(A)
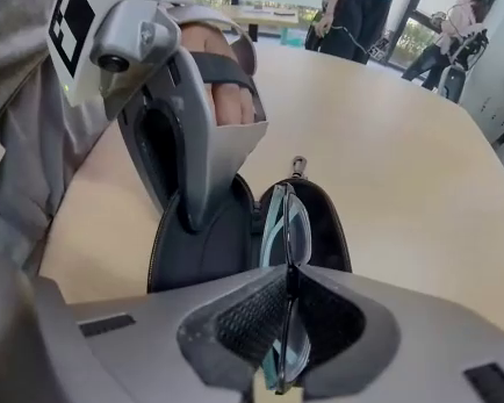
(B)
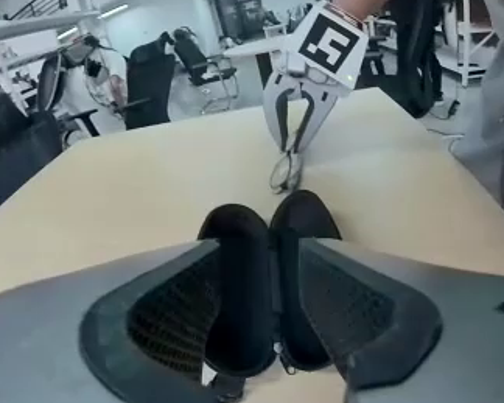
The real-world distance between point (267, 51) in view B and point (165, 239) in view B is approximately 81.4 inches.
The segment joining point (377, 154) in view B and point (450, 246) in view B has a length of 7.0 inches.
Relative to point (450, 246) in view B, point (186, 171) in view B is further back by 8.8 inches.
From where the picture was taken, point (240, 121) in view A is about 4.9 inches away.
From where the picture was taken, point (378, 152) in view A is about 9.1 inches away.
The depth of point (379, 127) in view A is 10.0 inches.
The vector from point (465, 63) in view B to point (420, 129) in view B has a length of 105.2 inches.
